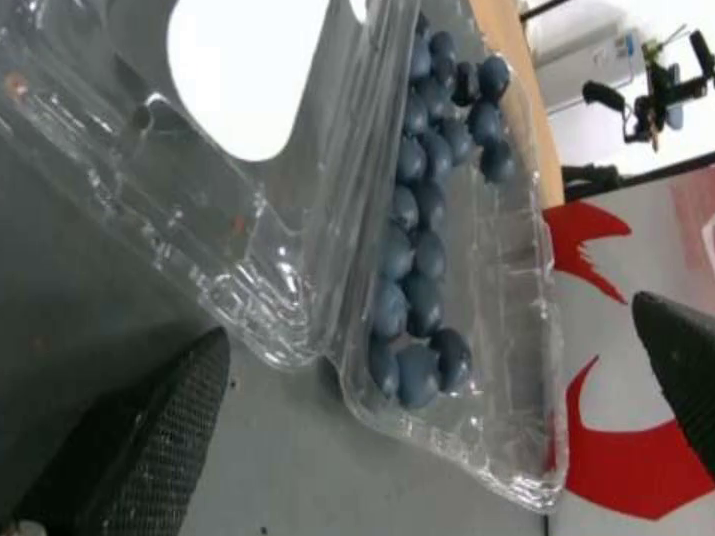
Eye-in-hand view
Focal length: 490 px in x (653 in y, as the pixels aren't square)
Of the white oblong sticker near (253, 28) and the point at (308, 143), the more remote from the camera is the point at (308, 143).
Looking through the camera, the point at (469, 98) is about 26 centimeters away.
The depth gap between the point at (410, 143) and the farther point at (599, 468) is 18 centimeters.
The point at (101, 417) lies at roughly 9 centimeters from the camera.
